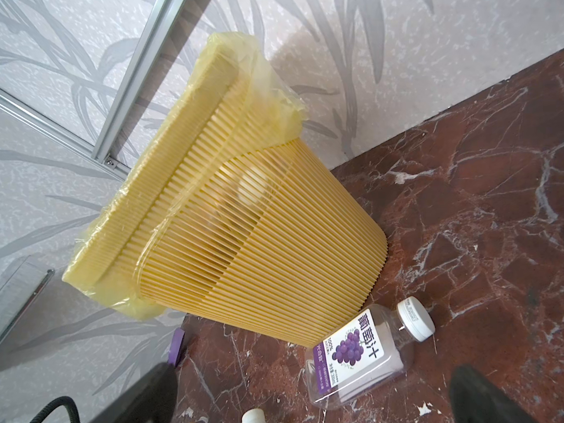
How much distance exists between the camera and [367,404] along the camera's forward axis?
0.30 metres

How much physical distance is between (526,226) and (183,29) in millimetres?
561

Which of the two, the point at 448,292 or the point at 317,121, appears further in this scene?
the point at 317,121

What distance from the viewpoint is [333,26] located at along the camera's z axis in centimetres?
41.8

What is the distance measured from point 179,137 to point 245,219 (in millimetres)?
84

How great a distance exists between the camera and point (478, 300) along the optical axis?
0.855 ft

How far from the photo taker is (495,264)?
0.868 ft

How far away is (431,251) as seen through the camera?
326 mm

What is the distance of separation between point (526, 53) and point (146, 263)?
1.702 feet

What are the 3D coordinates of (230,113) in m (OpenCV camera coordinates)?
(-0.040, -0.075, 0.234)

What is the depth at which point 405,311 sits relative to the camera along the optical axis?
0.894 feet

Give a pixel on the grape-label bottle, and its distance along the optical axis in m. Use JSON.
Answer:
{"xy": [360, 353], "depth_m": 0.292}

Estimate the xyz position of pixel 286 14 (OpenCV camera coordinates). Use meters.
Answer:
(0.009, -0.277, 0.425)

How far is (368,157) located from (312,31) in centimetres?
22.1

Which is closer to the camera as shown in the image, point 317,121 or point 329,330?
point 329,330

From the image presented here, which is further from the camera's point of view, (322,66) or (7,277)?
(7,277)

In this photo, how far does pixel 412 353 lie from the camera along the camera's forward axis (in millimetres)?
284

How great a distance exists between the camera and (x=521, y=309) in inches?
9.08
